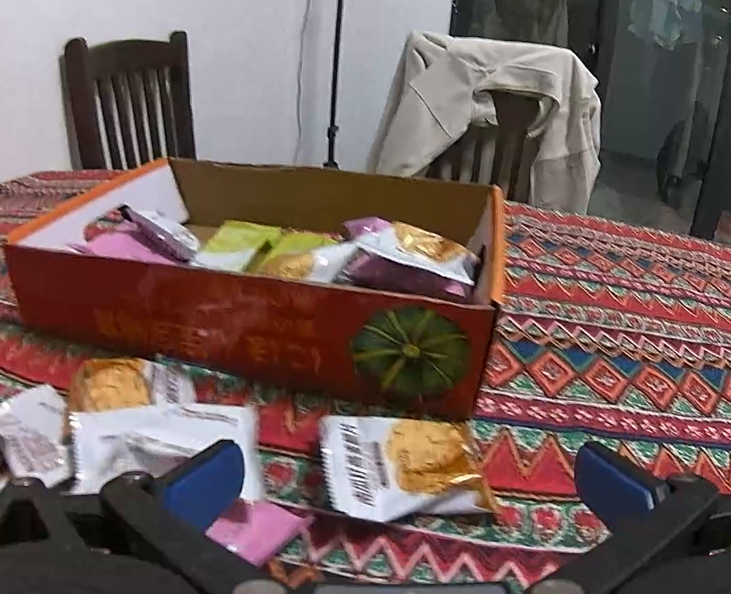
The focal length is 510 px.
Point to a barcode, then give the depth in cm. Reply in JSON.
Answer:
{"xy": [358, 467], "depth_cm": 21.8}

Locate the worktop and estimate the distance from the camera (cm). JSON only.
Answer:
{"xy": [683, 310], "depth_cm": 38.8}

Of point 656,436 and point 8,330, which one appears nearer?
point 656,436

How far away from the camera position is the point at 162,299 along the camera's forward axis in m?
0.269

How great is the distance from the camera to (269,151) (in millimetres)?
1648

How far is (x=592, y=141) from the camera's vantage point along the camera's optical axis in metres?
1.127

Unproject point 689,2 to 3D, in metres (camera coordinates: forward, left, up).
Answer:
(1.559, -1.331, 1.292)

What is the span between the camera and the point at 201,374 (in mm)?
288

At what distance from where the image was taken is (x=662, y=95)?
1.783m

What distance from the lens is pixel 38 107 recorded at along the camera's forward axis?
2.377 feet

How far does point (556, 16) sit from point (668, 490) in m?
2.110

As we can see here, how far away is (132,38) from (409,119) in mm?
690

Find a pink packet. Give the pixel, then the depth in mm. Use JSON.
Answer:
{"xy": [260, 529], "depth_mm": 176}

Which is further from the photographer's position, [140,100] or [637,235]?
[140,100]

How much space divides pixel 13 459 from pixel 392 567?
0.175m

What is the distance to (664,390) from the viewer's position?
28.4 cm

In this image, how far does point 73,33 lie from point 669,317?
103.9 cm

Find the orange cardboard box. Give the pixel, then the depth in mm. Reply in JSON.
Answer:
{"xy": [246, 331], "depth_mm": 265}

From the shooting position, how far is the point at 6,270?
1.328ft

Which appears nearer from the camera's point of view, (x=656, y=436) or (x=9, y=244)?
(x=656, y=436)

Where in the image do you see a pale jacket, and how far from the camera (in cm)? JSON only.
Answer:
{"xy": [478, 106], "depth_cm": 116.3}

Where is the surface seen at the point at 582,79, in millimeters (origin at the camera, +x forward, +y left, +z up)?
(1056, -507, 530)
